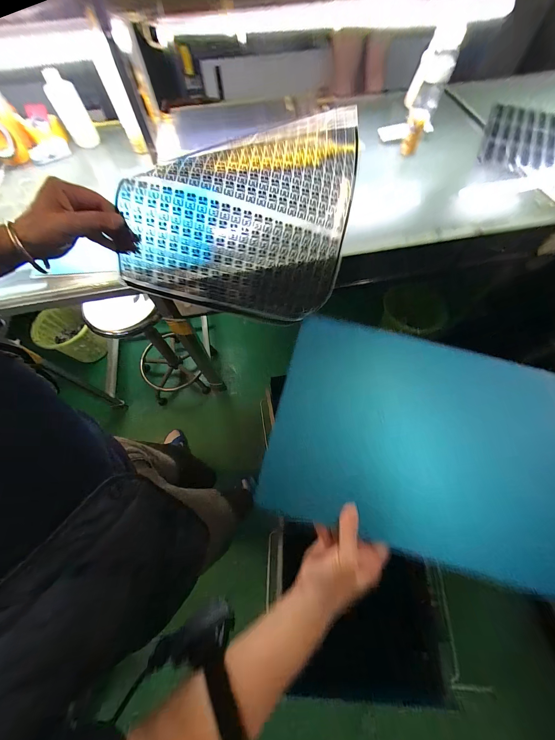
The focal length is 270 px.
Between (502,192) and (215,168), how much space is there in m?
1.444

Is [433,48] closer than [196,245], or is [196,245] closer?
[196,245]

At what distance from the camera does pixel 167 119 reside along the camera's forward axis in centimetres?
100.2

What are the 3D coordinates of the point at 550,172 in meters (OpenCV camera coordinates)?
(1.154, -0.837, 1.128)

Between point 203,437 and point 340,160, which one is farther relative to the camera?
point 203,437

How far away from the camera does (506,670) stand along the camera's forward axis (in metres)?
0.830

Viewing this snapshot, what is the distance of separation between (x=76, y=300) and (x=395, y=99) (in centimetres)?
132.3

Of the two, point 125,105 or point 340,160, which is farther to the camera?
point 125,105

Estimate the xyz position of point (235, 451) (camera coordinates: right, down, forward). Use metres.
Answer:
(-0.220, 0.425, 1.394)

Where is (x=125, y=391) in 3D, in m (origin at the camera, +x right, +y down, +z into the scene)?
(-0.912, 0.130, 1.606)

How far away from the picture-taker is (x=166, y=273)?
38.7 cm

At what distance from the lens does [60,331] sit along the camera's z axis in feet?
4.711

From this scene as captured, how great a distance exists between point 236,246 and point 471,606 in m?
1.486

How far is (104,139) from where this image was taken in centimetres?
99.8

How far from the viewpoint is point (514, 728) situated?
718 millimetres

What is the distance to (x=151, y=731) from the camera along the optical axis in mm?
230

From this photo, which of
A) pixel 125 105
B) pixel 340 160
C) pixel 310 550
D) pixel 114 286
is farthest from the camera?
pixel 125 105

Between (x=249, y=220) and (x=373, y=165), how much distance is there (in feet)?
2.621

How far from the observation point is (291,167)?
1.253ft

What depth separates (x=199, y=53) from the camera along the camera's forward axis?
1.629 meters

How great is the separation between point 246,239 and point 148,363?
123.8 centimetres

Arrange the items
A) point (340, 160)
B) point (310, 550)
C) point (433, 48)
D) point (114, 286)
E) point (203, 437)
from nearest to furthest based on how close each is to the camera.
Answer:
1. point (310, 550)
2. point (340, 160)
3. point (114, 286)
4. point (433, 48)
5. point (203, 437)

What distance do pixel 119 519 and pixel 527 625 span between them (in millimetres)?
1398
